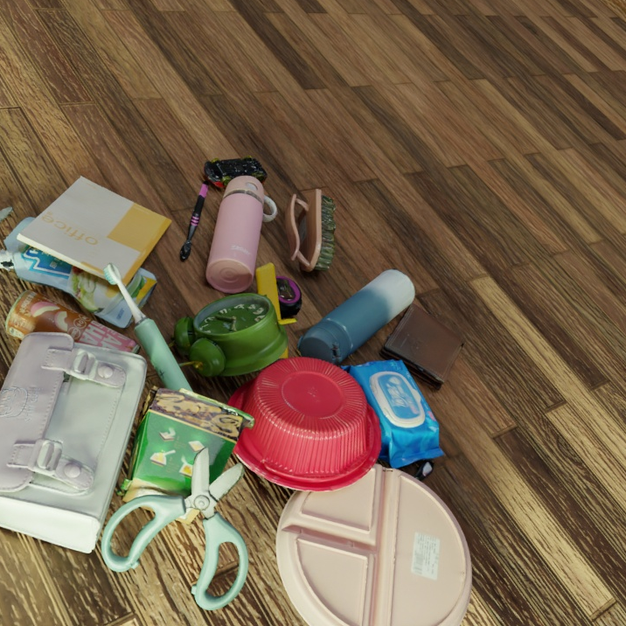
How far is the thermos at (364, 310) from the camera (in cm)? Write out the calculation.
Edges: (311, 357), (409, 277)
Actual span across the line of sight ≈ 17.7 cm
Span in pixels = sqrt((409 - 311)^2 + (357 - 277)^2) = 127 px
Focal length ≈ 800 px
Distance from the camera = focal length * actual span / span in pixels = 800 * 17.7 / 127 = 111.5 cm
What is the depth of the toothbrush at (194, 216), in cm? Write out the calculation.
Edges: (206, 182), (182, 261)
Actual span across the line of sight ≈ 12.0 cm
Span in pixels = sqrt((206 - 182)^2 + (261 - 182)^2) = 83 px
Distance from the camera = focal length * actual span / span in pixels = 800 * 12.0 / 83 = 115.7 cm
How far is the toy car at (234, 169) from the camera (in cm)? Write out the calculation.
Edges: (203, 176), (262, 166)
Actual span across the line of sight ≈ 9.3 cm
Span in pixels = sqrt((262 - 203)^2 + (176 - 166)^2) = 60 px
Distance from the camera = focal length * actual span / span in pixels = 800 * 9.3 / 60 = 124.0 cm
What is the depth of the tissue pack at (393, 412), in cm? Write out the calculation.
Edges: (376, 360), (415, 463)
Actual span across the line of sight ≈ 14.2 cm
Span in pixels = sqrt((415 - 376)^2 + (463 - 360)^2) = 110 px
Distance from the camera = focal length * actual span / span in pixels = 800 * 14.2 / 110 = 103.3 cm
